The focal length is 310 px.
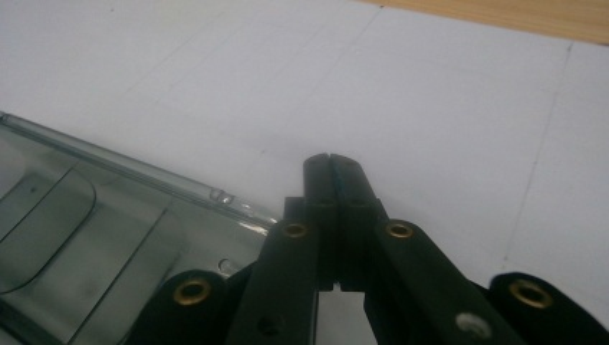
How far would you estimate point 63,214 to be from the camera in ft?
0.53

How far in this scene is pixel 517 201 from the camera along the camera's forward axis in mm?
136

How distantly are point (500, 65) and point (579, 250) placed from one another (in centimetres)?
11.3

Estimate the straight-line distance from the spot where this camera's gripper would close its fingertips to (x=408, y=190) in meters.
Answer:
0.05

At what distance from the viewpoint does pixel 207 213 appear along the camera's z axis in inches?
5.85

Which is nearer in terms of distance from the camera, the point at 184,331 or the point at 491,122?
the point at 184,331

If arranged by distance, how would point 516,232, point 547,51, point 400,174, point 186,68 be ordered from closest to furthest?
1. point 516,232
2. point 400,174
3. point 547,51
4. point 186,68

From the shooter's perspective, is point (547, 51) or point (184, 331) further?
point (547, 51)

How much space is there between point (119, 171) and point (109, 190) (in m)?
0.01

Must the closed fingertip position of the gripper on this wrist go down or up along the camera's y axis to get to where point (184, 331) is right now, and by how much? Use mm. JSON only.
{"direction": "down", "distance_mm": 18}

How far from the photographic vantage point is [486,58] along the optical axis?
18.8 cm

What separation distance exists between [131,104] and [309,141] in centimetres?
12.7

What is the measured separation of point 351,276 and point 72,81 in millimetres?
256

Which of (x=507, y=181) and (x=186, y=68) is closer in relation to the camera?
(x=507, y=181)

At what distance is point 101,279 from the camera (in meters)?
0.13

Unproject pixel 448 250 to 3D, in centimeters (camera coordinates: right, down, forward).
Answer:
(5.9, 3.2, 12.8)

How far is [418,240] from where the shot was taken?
0.221 feet

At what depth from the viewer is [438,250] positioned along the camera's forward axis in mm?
64

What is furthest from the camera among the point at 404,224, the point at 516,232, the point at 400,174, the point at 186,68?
the point at 186,68

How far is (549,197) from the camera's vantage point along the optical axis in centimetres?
13.5

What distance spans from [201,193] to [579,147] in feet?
0.60

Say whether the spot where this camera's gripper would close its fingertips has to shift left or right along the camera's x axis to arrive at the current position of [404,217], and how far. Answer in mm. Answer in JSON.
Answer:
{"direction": "right", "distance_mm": 36}

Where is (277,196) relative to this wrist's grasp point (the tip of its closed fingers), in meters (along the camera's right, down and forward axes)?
(-0.021, 0.005, 0.040)

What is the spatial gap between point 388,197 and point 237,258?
7.2cm

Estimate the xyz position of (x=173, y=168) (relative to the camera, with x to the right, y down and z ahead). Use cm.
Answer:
(-7.2, -0.2, 17.1)

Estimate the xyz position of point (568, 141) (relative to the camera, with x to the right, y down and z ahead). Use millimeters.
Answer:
(127, -15, 149)

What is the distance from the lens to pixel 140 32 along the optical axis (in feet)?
0.84
